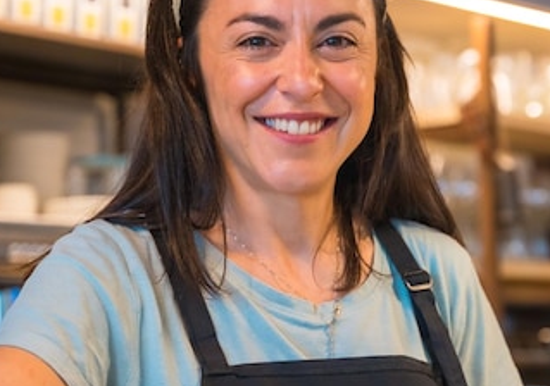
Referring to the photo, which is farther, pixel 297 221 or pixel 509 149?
pixel 509 149

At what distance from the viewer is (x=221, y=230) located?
6.00ft

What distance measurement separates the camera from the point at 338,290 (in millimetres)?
1826

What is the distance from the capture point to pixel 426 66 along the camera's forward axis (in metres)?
4.76

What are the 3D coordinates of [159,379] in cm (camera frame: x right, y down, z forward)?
(-13, 21, 166)

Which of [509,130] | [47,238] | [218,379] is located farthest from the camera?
[509,130]

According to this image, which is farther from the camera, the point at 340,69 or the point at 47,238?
the point at 47,238

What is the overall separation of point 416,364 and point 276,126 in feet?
1.09

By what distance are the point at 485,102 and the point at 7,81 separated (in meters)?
1.47

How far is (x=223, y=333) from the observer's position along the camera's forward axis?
5.65 feet

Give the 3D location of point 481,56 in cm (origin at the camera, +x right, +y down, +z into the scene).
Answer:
(66, -44, 468)

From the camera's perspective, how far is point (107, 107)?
460 centimetres

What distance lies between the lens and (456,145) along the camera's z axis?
16.0 feet

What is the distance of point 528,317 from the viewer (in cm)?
499

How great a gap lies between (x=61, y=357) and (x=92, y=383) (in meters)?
0.06

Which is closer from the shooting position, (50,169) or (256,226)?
(256,226)

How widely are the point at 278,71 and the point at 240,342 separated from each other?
0.32 meters

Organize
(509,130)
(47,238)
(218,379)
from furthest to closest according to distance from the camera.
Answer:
(509,130) → (47,238) → (218,379)

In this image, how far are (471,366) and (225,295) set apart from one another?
0.35m

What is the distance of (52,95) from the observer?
14.9ft

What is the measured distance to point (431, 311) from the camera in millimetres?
1850

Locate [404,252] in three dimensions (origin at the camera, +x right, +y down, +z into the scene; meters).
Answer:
(0.17, 0.08, 1.91)

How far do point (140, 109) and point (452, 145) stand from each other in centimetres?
300
